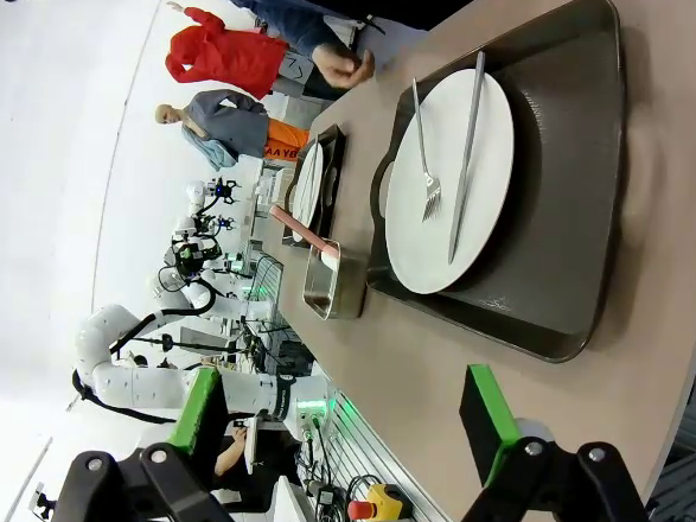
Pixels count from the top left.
(1) which is deeper the tray at <567, 208> or pixel <246, 233>
Solution: pixel <246, 233>
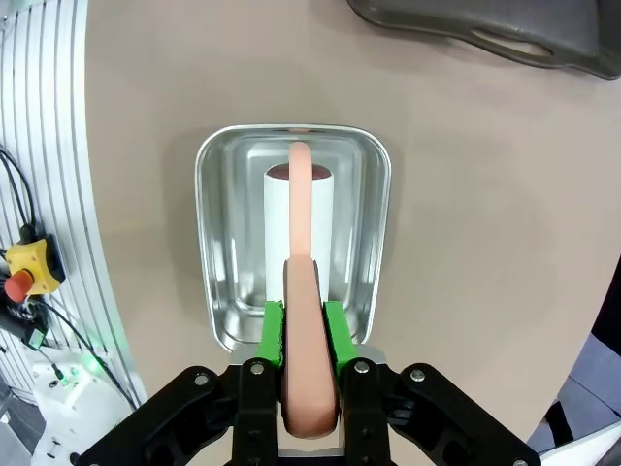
(2) which is deeper the steel pan at <218, 243> or the lint roller at <298, 209>
Solution: steel pan
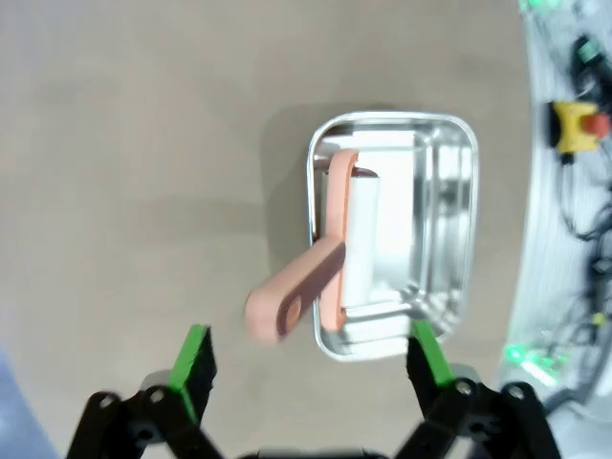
(3) which is deeper the pan at <449, 220> or pixel <345, 399>
Solution: pixel <345, 399>
